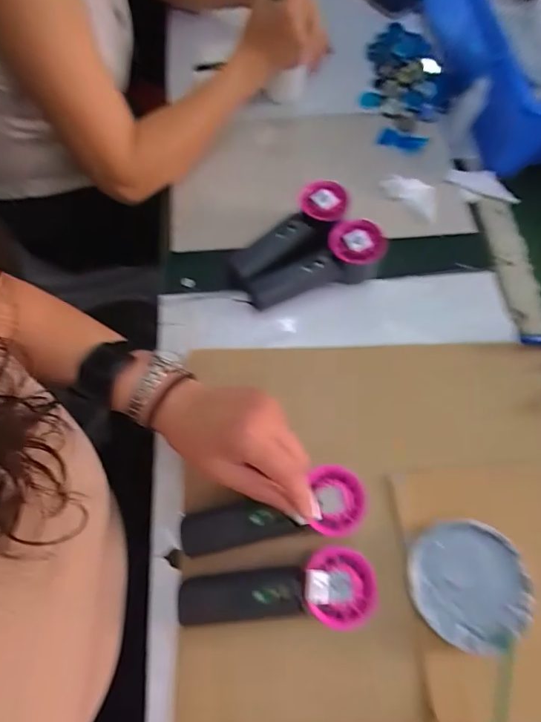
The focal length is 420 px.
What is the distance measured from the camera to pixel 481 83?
53.0 cm

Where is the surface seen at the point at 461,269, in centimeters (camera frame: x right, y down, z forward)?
(23.2, -11.1, 51.7)

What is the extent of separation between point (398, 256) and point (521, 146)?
0.21m

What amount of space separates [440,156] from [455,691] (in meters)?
0.60

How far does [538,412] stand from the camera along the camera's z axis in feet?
1.51

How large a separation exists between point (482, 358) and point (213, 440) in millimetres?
315

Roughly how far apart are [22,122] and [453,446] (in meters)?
0.66

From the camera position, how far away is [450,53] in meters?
0.67

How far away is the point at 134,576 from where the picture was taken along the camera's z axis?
1.665 feet

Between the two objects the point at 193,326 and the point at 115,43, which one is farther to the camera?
the point at 115,43

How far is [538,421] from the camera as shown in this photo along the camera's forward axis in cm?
46.1

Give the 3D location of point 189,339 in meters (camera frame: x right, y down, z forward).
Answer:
(-0.091, -0.024, 0.478)

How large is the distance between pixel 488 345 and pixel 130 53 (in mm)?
620

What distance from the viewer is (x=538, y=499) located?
409mm

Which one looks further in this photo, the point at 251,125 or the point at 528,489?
the point at 251,125

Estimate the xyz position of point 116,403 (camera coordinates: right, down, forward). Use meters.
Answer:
(-0.130, 0.036, 0.358)

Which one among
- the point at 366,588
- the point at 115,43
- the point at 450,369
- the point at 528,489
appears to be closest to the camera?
the point at 366,588

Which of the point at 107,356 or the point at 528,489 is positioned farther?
the point at 528,489

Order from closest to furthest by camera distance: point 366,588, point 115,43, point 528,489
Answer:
point 366,588
point 528,489
point 115,43

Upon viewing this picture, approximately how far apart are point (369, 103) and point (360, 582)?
62.8 cm

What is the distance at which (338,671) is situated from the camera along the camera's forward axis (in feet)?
1.24

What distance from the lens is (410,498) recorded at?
41.9 cm

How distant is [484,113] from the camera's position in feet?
1.79
